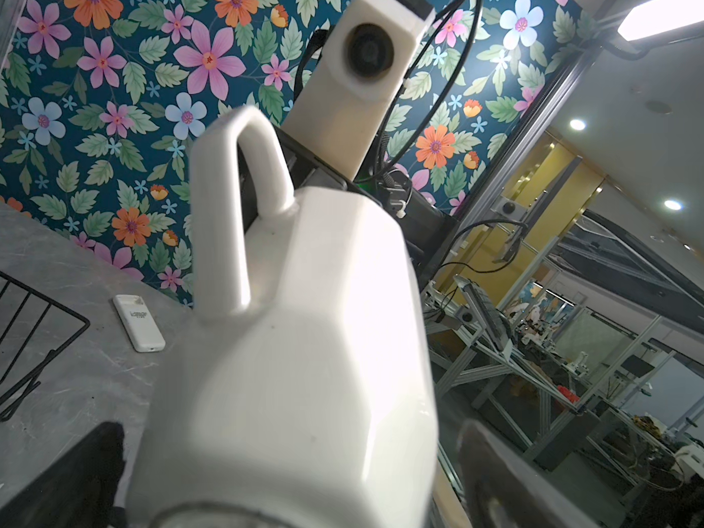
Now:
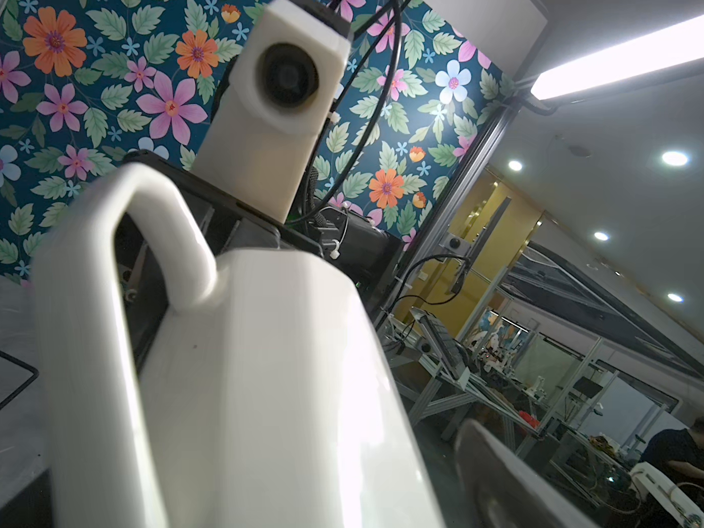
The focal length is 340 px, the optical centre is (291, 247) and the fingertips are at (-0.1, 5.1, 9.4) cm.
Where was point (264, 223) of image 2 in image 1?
[335, 175]
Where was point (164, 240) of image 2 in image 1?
[260, 165]
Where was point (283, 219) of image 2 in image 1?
[353, 177]
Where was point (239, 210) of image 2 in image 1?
[315, 162]
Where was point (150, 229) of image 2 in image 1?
[251, 156]
